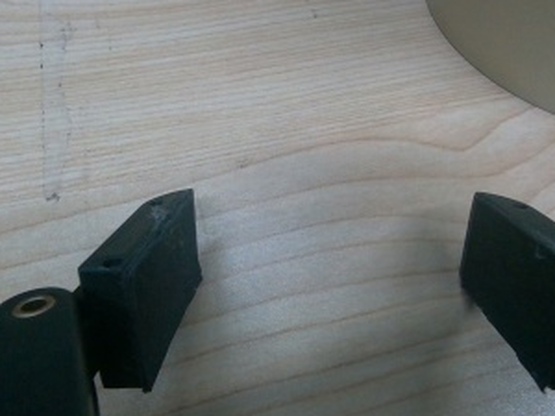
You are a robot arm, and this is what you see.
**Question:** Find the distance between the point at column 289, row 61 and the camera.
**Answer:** About 14 centimetres.

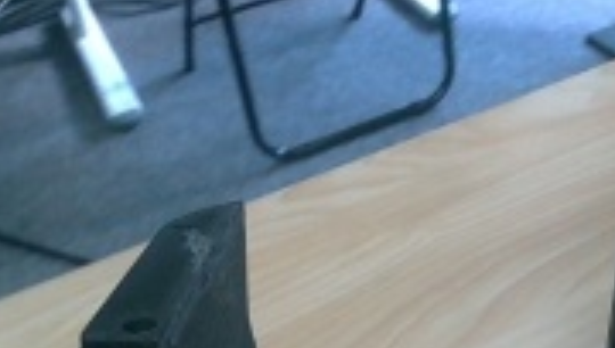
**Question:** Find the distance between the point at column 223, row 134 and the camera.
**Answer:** About 148 centimetres.

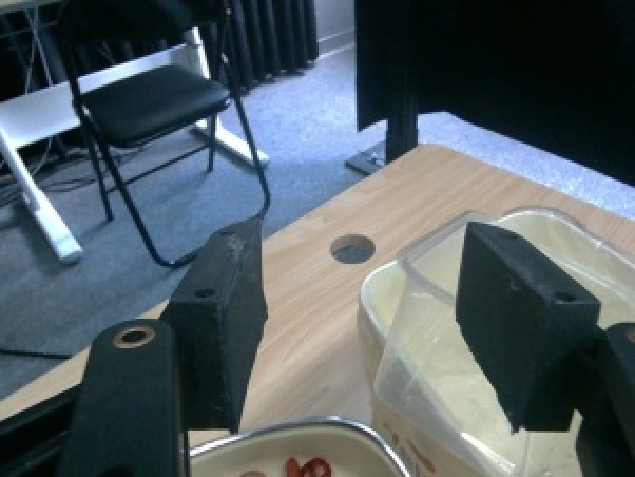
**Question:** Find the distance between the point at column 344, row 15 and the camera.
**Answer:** About 265 centimetres.

